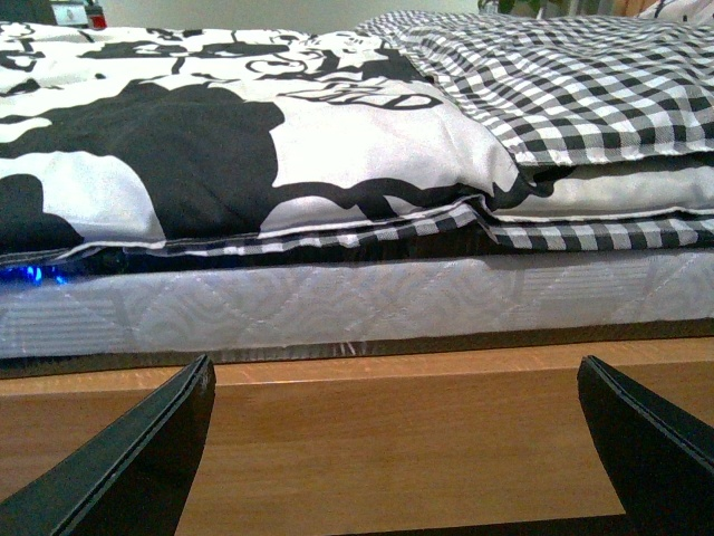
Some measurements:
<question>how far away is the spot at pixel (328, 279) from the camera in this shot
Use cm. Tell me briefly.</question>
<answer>The spot at pixel (328, 279) appears at a camera distance of 25.5 centimetres.</answer>
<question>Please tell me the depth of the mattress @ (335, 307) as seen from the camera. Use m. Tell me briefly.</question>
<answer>The mattress @ (335, 307) is at a depth of 0.266 metres.</answer>
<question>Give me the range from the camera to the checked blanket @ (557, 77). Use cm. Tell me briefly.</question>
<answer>From the lens, the checked blanket @ (557, 77) is about 32.5 centimetres away.</answer>
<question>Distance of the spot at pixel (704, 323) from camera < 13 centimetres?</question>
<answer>no</answer>
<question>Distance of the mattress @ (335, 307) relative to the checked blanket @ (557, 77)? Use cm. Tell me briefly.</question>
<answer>The distance separating the checked blanket @ (557, 77) and the mattress @ (335, 307) is roughly 23.8 centimetres.</answer>
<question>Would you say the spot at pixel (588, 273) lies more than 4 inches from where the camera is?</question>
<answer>yes</answer>
